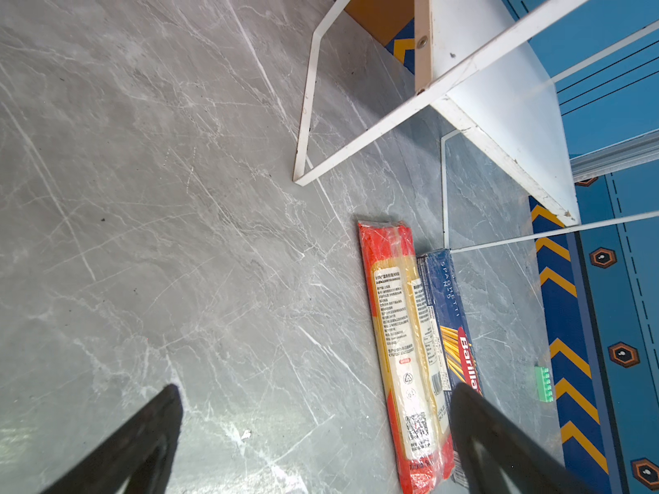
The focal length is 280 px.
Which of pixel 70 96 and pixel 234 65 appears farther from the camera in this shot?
pixel 234 65

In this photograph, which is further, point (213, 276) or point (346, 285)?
point (346, 285)

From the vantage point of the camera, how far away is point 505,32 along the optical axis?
13.8 centimetres

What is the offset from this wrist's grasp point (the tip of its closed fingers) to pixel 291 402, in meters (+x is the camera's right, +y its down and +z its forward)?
(-0.030, 0.082, 0.157)

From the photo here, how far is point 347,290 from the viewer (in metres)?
0.314

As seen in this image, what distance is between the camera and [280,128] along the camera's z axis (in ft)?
0.969

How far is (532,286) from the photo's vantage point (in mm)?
657

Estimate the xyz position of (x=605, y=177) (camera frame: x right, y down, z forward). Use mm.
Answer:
(666, -158, 698)

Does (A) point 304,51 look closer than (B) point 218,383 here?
No

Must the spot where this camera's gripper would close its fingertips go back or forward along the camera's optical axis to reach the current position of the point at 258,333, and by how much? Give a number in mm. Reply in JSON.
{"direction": "forward", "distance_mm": 148}

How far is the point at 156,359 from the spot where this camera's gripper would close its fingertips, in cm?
15.8

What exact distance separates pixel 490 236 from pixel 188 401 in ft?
1.881

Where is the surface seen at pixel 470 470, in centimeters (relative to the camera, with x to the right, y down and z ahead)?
(4.3, 6.4, 8.8)

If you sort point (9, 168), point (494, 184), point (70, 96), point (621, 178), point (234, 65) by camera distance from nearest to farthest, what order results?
point (9, 168), point (70, 96), point (234, 65), point (494, 184), point (621, 178)

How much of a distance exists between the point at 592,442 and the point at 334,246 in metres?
0.735

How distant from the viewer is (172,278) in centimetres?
20.9

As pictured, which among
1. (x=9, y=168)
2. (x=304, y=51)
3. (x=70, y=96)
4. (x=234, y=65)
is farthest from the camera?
(x=304, y=51)

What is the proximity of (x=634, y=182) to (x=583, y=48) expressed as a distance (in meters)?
0.370

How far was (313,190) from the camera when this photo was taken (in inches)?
12.14

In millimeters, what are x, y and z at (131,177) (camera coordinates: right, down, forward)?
(-151, -49, 203)

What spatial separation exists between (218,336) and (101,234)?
108mm

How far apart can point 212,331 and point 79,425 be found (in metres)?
0.090

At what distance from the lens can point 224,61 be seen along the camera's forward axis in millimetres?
267

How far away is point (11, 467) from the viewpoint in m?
0.146

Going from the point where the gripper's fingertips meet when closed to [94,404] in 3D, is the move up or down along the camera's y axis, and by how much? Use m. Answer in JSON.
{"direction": "down", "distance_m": 0.044}

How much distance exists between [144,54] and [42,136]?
0.102 metres

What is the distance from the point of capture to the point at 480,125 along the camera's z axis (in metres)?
0.200
